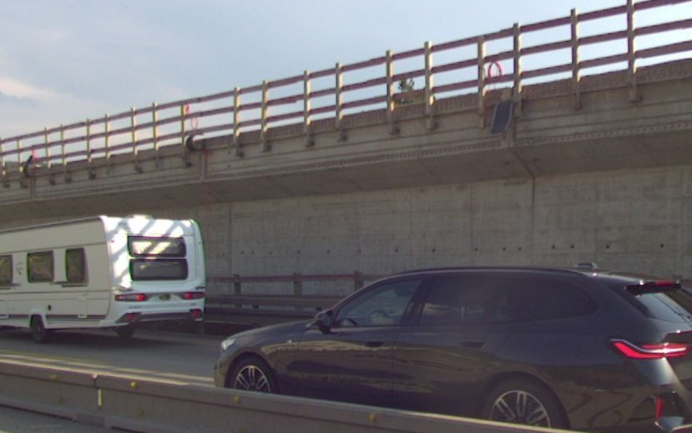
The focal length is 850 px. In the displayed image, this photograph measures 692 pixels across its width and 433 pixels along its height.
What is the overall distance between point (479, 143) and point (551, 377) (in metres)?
12.1

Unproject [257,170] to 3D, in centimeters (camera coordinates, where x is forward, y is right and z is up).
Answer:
(2234, -229, 116)

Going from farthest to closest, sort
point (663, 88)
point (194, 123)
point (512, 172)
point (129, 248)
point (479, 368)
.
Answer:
point (194, 123)
point (512, 172)
point (129, 248)
point (663, 88)
point (479, 368)

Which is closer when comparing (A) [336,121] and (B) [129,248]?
(B) [129,248]

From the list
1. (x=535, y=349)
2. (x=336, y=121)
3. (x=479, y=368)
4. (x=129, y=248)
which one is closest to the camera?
(x=535, y=349)

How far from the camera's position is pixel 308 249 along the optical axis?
22.4 metres

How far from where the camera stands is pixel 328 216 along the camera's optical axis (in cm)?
2194

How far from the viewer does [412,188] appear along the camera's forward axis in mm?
19975

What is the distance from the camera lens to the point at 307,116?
20.8 m

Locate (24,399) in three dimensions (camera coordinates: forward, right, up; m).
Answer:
(9.45, -3.57, -1.99)

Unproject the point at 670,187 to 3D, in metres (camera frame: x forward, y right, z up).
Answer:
(15.75, 6.10, 0.53)

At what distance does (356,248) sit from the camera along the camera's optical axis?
21282mm

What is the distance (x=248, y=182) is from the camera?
22.7 m

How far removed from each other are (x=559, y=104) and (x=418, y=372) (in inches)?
427

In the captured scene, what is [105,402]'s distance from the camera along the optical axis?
841 cm

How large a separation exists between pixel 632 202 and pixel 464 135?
367 cm

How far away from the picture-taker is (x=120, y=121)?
26.7 meters

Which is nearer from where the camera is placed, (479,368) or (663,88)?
(479,368)

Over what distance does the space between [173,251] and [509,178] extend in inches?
283

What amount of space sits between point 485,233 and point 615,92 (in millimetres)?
4408

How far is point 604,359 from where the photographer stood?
220 inches

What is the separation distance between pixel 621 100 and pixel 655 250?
2.88 metres
